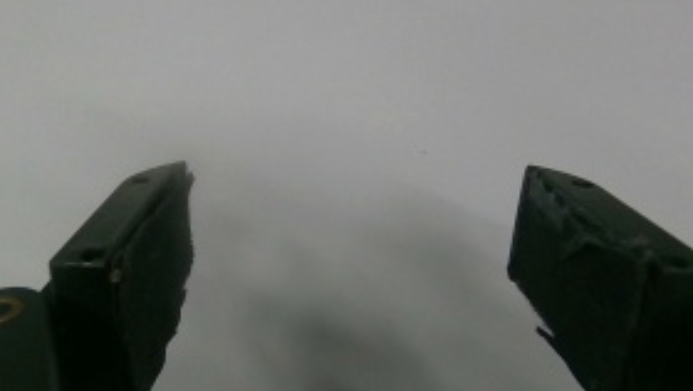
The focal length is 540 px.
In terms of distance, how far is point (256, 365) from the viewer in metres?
0.127

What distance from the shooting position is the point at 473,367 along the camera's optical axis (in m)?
0.135

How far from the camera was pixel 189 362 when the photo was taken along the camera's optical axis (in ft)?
0.411

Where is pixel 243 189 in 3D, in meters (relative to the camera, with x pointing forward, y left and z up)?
(0.147, 0.029, 0.002)

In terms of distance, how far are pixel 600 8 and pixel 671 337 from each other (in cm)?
16.6

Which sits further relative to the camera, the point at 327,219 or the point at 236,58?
the point at 236,58

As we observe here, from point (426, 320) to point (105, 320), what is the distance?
0.292 ft

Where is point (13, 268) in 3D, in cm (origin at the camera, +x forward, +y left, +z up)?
(12.8, 8.4, -1.8)

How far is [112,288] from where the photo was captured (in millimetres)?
66

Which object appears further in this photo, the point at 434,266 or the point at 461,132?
the point at 461,132

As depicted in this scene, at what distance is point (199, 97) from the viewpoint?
160 mm

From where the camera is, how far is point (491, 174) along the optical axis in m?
0.161

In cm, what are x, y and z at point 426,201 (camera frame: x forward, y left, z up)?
(15.3, -2.2, -0.2)

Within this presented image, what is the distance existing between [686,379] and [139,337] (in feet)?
0.242

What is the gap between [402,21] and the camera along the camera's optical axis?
18.9 centimetres

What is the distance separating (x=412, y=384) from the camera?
13.1cm

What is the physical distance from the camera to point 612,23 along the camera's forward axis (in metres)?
0.201

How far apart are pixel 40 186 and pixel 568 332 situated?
0.430 ft

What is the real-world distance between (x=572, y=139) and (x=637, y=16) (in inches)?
2.77

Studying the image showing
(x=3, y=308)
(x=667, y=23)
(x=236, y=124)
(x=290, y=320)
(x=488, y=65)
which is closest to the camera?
(x=3, y=308)

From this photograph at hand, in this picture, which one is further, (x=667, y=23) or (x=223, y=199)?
(x=667, y=23)

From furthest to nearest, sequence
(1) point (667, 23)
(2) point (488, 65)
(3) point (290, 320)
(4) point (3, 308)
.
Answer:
(1) point (667, 23) > (2) point (488, 65) > (3) point (290, 320) > (4) point (3, 308)
